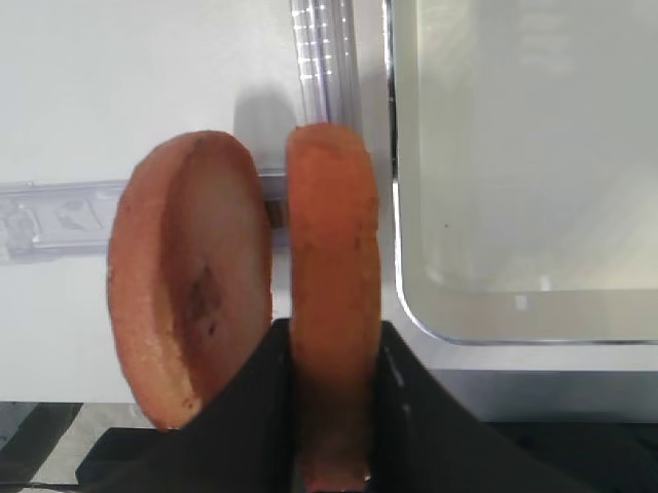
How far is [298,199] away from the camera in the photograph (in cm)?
9.2

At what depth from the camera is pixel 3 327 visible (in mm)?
266

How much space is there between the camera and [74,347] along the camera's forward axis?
0.265 m

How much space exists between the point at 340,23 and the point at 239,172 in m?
0.065

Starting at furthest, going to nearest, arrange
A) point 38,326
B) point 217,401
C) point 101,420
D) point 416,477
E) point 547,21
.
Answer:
1. point 101,420
2. point 38,326
3. point 547,21
4. point 217,401
5. point 416,477

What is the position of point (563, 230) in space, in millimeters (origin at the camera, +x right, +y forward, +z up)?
(95, 206, -3)

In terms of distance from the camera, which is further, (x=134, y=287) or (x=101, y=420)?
(x=101, y=420)

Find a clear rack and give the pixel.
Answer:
[61, 218]

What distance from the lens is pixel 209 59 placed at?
0.194m

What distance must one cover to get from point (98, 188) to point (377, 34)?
137mm

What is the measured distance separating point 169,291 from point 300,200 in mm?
54

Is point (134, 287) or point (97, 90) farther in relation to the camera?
point (97, 90)

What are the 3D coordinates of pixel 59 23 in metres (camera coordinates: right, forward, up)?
(-0.104, 0.195, 0.077)

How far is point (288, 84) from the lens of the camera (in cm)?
19.5

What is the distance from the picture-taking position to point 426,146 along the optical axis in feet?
0.649

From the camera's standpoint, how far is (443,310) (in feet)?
0.708

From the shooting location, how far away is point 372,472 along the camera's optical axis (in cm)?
10.1

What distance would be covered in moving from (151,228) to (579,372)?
211 mm
